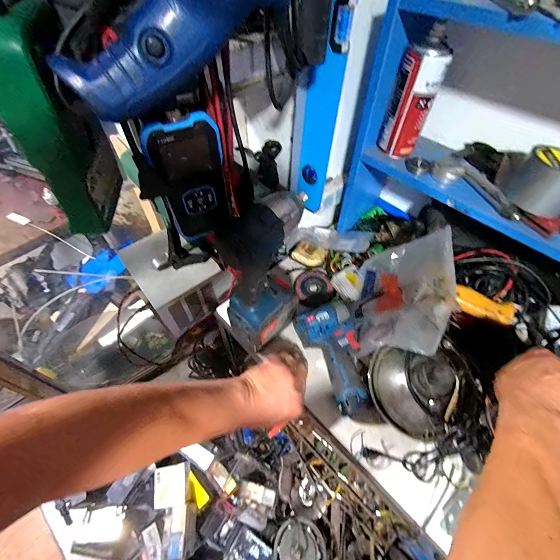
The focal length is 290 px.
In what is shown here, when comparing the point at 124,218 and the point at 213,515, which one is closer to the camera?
the point at 213,515

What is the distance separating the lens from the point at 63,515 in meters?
1.111

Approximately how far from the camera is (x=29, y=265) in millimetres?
1910

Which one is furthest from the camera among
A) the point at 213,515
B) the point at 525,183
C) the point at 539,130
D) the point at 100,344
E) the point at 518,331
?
the point at 100,344

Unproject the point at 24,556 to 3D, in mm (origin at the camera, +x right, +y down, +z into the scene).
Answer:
(-911, 985, 1065)

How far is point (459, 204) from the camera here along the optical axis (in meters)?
0.465

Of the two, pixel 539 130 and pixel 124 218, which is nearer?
pixel 539 130

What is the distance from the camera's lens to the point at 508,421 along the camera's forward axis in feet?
1.040

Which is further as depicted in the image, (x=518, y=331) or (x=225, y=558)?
(x=225, y=558)

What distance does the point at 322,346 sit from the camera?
1.642ft

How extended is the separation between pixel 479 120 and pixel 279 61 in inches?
15.33

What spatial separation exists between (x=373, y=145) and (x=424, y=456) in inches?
20.42

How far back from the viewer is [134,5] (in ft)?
0.616

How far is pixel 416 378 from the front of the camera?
42.0cm

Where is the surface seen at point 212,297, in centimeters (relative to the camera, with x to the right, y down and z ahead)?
(-15.8, 4.1, 68.2)

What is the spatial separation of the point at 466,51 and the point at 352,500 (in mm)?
1105

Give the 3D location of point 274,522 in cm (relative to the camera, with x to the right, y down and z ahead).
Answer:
(-1.8, 85.7, 104.2)

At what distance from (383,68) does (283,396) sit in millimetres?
513

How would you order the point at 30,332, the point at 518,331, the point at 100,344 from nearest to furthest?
the point at 518,331
the point at 100,344
the point at 30,332

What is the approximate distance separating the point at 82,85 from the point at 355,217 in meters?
0.596

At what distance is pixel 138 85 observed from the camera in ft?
0.694

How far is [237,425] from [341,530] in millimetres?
960

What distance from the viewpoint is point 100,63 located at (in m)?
0.203
